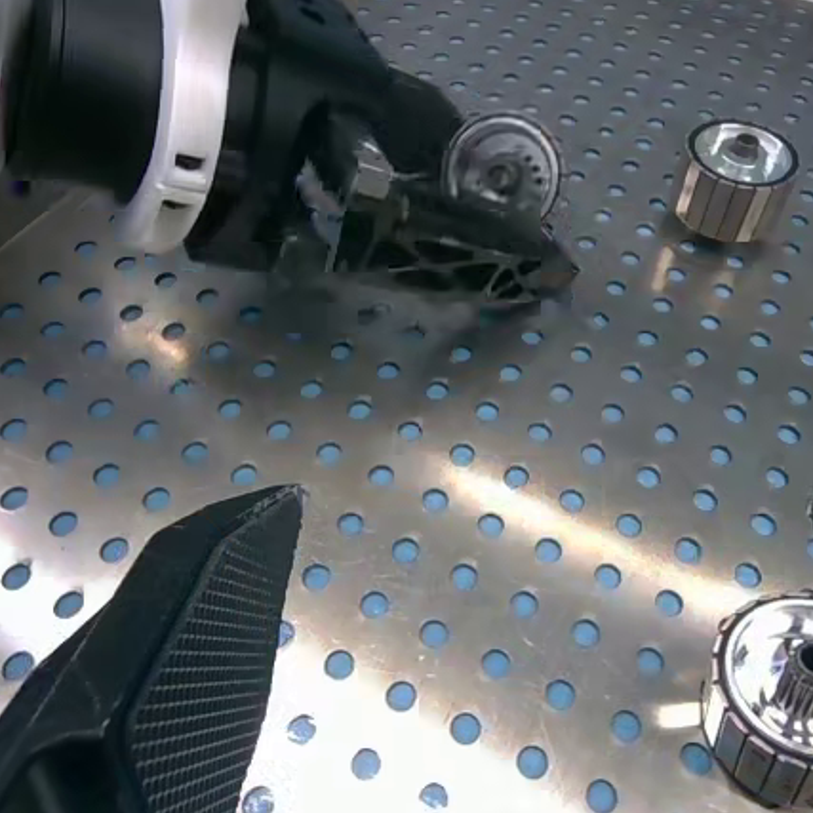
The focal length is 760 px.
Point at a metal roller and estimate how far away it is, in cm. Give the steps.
Location: (739, 168)
Edges: (720, 241), (750, 125)
Span in the image = √((750 − 720)² + (241 − 125)²) = 120 px
True span ≈ 4.0 cm
Distance = focal length × true span / span in the image = 760 × 4.0 / 120 = 25.3 cm
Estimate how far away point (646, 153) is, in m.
0.282
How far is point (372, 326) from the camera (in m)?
0.223
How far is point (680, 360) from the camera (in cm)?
22.4
